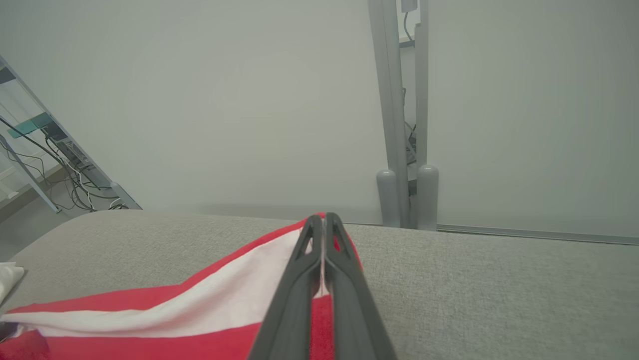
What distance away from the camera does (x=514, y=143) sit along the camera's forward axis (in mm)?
355

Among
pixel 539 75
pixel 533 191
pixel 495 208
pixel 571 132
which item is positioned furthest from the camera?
pixel 495 208

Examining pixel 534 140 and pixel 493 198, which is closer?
pixel 534 140

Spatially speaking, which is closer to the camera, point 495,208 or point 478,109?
point 478,109

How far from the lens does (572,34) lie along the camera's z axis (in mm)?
256

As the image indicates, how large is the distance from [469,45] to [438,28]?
4.4 centimetres

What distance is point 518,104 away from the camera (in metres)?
0.32

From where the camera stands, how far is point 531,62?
0.28 m

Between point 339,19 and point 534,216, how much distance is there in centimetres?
45.7

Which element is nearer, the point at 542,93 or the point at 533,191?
the point at 542,93

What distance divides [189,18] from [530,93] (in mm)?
497

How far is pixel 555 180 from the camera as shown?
37.0 centimetres

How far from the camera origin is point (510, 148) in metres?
0.36

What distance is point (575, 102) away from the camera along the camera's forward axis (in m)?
0.29

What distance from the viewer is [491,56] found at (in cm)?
29.4

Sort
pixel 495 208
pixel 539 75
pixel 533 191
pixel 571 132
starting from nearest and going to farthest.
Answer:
pixel 539 75 → pixel 571 132 → pixel 533 191 → pixel 495 208

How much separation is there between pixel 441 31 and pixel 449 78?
0.193 ft

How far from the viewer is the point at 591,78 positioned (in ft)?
0.90

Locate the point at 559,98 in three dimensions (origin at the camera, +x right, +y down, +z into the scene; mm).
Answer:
(305, -128, 297)

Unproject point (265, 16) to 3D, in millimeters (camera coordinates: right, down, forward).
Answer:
(-76, -257, 339)

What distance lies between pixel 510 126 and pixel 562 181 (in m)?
0.13

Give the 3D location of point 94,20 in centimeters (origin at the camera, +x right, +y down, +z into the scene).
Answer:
(-40.1, -31.9, 41.4)

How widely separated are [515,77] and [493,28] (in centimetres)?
6.7
